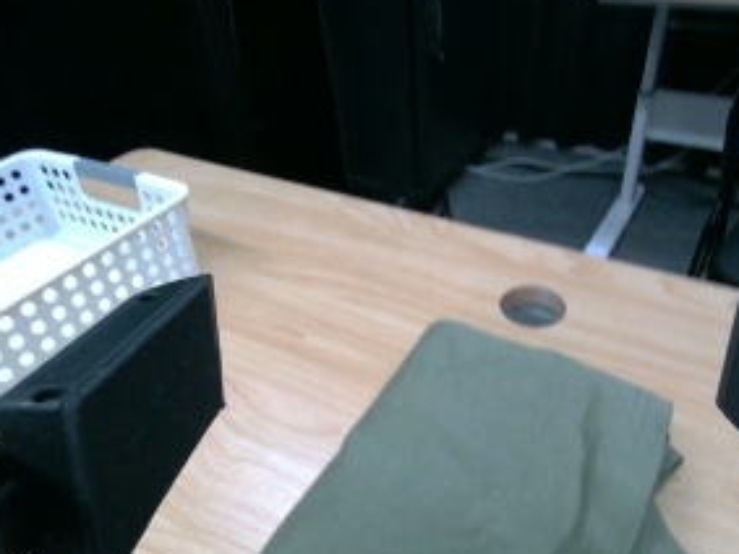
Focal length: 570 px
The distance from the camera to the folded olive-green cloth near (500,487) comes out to 0.27m.
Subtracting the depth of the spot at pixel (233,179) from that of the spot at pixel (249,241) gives -0.11m.
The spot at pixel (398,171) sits 1.72m from the camera.
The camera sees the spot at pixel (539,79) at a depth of 2.04m.
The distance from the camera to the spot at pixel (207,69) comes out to 1.50m.
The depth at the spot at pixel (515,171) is 2.04m.
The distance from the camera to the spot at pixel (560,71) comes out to 1.99m.
